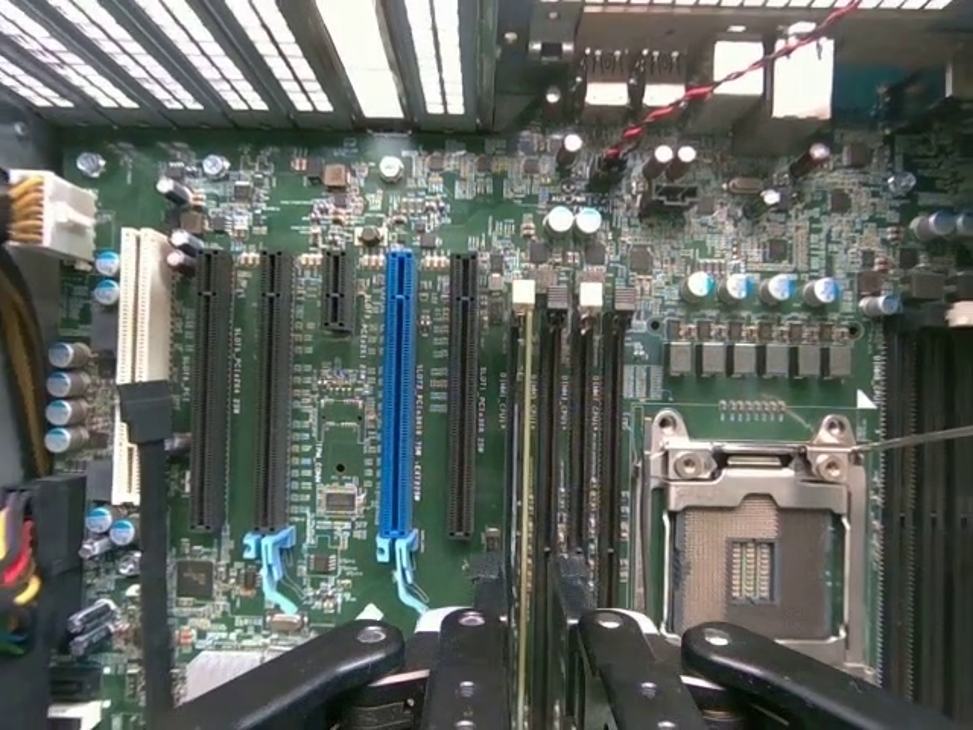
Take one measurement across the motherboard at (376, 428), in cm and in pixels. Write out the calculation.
Actual size ≈ 27.0 cm
Edge pixels: (56, 430), (884, 427)
Apparent size = √((884 − 56)² + (430 − 427)²) = 828 px
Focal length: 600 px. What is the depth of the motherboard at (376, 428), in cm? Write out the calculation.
Depth = focal length × actual size ÷ apparent size = 600 × 27.0 ÷ 828 = 19.6 cm
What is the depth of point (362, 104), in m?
0.183
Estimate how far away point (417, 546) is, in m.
0.194
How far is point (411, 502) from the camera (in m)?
0.196
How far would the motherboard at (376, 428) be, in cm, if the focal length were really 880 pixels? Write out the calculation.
Depth = focal length × actual size ÷ apparent size = 880 × 27.0 ÷ 828 = 28.7 cm
